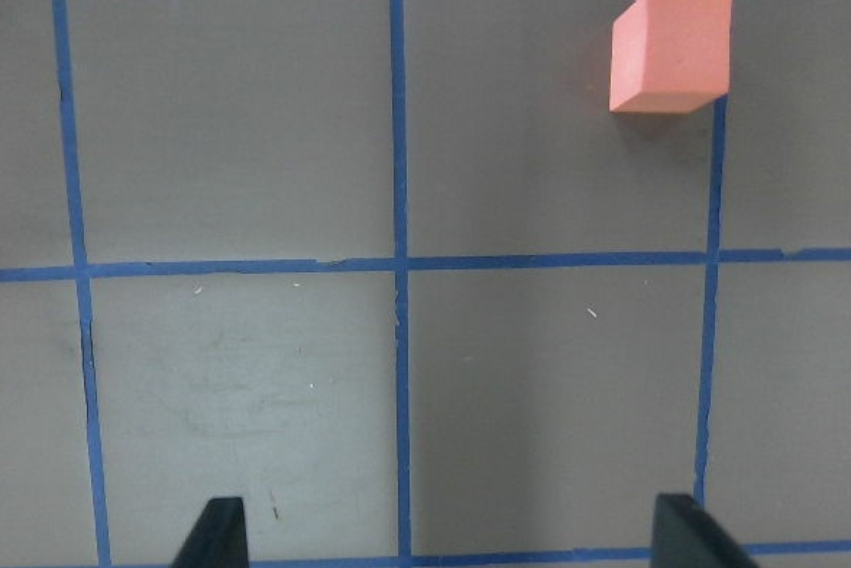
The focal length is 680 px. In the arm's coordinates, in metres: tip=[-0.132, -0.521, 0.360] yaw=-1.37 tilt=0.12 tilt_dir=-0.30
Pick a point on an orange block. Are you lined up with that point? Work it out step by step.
Orange block: pixel (669, 42)
Going straight down, the gripper lands at: (398, 347)
Offset right in the picture ≈ 0.178 m
Offset up in the picture ≈ 0.203 m
Picture right, in the arm's axes = (cos(yaw), sin(yaw)) = (cos(-1.37), sin(-1.37)) = (0.199, -0.980)
Picture up, in the arm's axes = (-sin(yaw), cos(yaw)) = (0.980, 0.199)
Move = offset right × picture right + offset up × picture up = 0.178 × (0.199, -0.980) + 0.203 × (0.980, 0.199) = (0.234, -0.134) m
Target = tip + move = (-0.132, -0.521) + (0.234, -0.134) = (0.102, -0.655) m
Length of the move = √(0.234² + (-0.134)²) = 0.270 m
Lined up (within 0.02 m)? 0.270 ≥ 0.02, so no
